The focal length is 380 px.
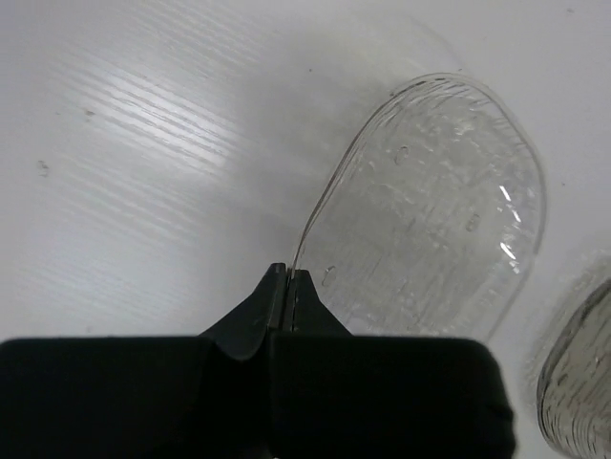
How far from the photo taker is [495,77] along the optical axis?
0.615 feet

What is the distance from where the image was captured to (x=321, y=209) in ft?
0.633

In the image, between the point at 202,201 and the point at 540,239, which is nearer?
the point at 202,201

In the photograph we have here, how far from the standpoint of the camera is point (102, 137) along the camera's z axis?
17.2 centimetres

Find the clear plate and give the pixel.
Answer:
(430,220)

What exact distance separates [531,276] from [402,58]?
146mm

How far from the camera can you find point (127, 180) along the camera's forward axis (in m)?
0.178

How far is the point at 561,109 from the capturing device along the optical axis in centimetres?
19.6

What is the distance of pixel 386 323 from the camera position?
0.701 ft

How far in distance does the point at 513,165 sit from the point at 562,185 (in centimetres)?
3.5

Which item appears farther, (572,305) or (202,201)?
(572,305)

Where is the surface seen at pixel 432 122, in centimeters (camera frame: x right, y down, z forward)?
(6.4, -5.5, 18.8)

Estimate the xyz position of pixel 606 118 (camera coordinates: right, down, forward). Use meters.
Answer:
(0.163, -0.062, 0.200)

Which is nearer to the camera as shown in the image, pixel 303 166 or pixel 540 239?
pixel 303 166

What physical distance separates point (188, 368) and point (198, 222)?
15.9 centimetres

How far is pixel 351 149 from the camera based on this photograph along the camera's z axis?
0.187 m

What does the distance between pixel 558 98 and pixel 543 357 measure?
0.511ft

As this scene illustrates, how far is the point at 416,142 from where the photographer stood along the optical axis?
0.621 feet
